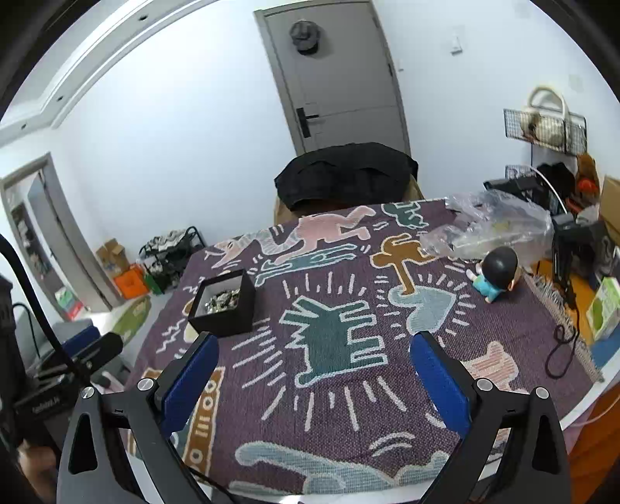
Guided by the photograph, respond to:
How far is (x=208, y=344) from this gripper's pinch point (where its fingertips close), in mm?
59

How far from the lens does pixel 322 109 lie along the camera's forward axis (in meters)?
1.451

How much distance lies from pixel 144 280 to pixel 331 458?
2.591m

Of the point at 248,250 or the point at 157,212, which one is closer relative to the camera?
the point at 248,250

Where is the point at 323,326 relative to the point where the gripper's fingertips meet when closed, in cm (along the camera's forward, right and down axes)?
(23.5, 1.4, 5.6)

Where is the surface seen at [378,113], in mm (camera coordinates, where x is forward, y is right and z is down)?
(1471, 484, -1142)

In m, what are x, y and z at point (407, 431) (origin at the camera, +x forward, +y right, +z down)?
(0.201, 0.102, 0.180)

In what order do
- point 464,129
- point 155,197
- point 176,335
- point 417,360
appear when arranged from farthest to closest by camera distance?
point 155,197 → point 464,129 → point 176,335 → point 417,360

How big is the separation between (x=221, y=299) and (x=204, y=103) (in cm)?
170.5

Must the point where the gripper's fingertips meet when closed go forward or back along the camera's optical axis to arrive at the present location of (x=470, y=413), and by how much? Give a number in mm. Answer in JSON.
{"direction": "back", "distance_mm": 75}

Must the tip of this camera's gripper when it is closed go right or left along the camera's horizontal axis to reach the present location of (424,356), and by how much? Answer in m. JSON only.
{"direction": "right", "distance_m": 0.050}

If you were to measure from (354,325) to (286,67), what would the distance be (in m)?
1.759

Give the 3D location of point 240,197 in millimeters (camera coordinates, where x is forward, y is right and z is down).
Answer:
(1808, -592, -556)

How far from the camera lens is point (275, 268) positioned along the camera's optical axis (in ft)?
1.752

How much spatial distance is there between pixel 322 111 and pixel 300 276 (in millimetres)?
1498

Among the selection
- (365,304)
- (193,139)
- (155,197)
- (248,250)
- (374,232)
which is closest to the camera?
(365,304)

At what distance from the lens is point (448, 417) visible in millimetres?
65

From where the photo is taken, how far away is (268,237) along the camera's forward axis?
2.109 feet

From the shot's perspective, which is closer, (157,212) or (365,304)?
(365,304)

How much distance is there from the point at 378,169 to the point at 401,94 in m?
1.252

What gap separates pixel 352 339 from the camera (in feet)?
1.082

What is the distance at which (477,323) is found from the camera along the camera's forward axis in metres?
0.280

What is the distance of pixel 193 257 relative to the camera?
66.6cm

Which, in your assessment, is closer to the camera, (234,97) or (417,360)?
(417,360)

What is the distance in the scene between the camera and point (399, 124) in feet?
4.965

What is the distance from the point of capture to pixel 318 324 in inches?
14.57
